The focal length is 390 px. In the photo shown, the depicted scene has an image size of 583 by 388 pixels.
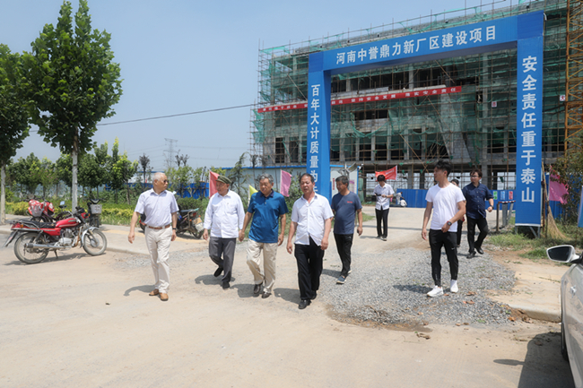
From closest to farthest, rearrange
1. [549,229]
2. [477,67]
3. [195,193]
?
[549,229], [195,193], [477,67]

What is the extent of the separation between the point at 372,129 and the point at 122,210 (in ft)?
78.1

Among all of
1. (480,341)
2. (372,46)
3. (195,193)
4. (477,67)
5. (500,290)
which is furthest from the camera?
(477,67)

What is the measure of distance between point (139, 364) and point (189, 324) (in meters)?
1.03

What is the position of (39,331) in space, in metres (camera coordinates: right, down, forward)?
(-2.56, 1.40, 4.00)

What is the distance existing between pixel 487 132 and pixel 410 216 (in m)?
15.3

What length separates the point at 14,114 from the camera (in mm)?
14000

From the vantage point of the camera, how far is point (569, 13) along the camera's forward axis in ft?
81.2

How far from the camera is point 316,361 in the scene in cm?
335

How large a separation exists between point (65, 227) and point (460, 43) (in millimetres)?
11469

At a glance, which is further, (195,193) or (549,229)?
(195,193)

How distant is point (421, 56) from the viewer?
40.4 ft

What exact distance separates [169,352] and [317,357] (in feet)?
4.29

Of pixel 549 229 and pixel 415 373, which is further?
pixel 549 229

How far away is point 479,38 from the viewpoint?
37.2 ft

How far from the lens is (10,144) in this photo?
555 inches

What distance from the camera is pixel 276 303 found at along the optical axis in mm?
5141

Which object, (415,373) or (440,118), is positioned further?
(440,118)

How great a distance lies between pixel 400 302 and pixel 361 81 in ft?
113

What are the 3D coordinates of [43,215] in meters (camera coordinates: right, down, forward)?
(-5.79, 0.50, 9.22)

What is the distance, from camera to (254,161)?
120 feet

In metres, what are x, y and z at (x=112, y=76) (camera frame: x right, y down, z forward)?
(-5.31, -3.49, 11.73)

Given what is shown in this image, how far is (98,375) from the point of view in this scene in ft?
10.0
